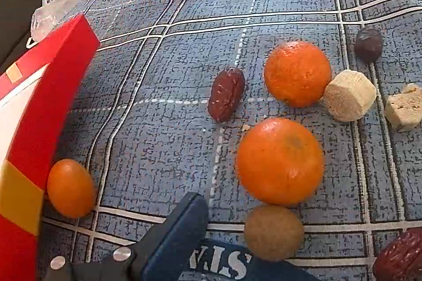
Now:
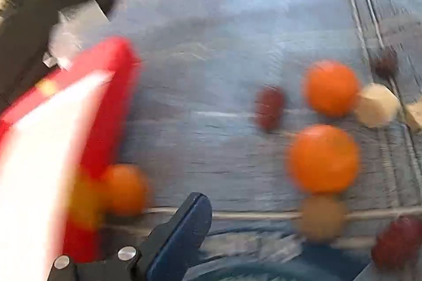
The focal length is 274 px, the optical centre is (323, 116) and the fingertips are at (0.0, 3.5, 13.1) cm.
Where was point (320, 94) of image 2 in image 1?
[285, 81]
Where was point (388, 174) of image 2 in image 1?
[360, 180]
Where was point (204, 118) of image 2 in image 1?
[159, 106]
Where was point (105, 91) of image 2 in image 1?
[57, 78]
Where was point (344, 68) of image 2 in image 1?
[316, 50]
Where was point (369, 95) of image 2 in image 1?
[343, 84]
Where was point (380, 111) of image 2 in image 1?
[355, 102]
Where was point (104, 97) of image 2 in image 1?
[55, 84]
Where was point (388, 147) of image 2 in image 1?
[363, 147]
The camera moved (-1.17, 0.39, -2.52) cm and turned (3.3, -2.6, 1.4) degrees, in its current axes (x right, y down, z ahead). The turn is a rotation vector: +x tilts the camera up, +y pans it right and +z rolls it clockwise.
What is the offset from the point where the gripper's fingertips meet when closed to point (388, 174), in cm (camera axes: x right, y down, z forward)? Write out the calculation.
Match in image 1: (360, 180)
Lens distortion: small
Without the rotation = (360, 180) rotated by (-3.3, 2.6, -1.4) degrees = (375, 196)
Parallax in y = 196 - 174 = 22 px
Pixels from centre = 196 - 116 = 80 px
Depth = (focal length × move down - pixels from centre × move ahead) / parallax = (274 × 0.39 - 80 × (-2.52)) / 22 = (106.86 - (-201.6)) / 22 = 308.46 / 22 = 14.0 cm
Right of the camera = (x - centre x) × depth / focal length = (388 - 323) × 14.0 / 274 = 3.3 cm
Down from the camera = (y - centre y) × depth / focal length = (174 - 116) × 14.0 / 274 = 3.0 cm
Offset = (right, down, depth) - fingertips = (3.3, 3.0, 14.0) - (0.0, 3.5, 13.1) = (3.3, -0.5, 0.9) cm
Would closing now pinch that exact spot? maybe
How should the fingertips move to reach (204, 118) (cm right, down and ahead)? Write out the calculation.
Match in image 1: (159, 106)
Lens distortion: too large to triangulate
Depth ≈ 17.0 cm
Right of the camera ≈ -7.9 cm
Down from the camera ≈ 0.1 cm
Offset = (right, down, depth) - fingertips = (-7.9, 0.1, 17.0) - (0.0, 3.5, 13.1) = (-7.9, -3.4, 3.9) cm
Would closing now pinch that exact spot? no
